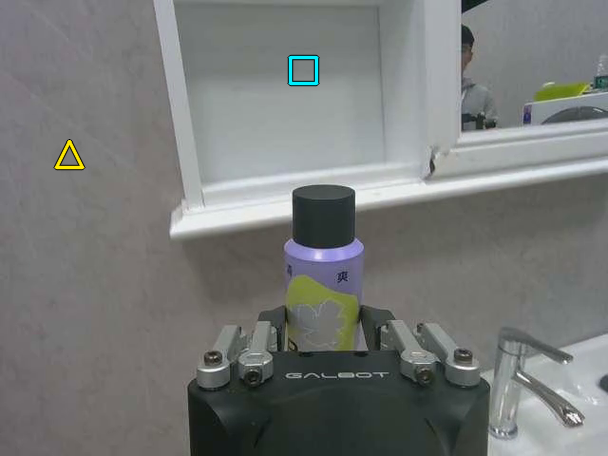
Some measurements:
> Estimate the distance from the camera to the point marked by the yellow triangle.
40.6 centimeters
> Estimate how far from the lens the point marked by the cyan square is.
46.0 centimeters
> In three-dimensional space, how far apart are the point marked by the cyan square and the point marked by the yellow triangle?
28.4 centimeters
